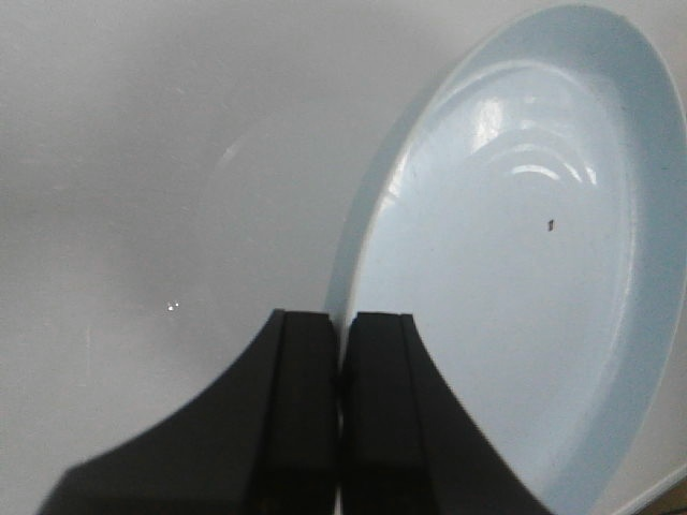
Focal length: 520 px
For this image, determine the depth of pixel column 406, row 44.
I'd say 0.231 metres.
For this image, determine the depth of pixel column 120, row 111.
I'd say 0.188 metres.
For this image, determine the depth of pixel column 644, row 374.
I'd say 0.232 metres.
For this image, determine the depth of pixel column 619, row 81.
I'd say 0.192 metres.
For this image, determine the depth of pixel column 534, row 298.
I'd say 0.198 metres.
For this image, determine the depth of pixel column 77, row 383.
I'd say 0.188 metres.
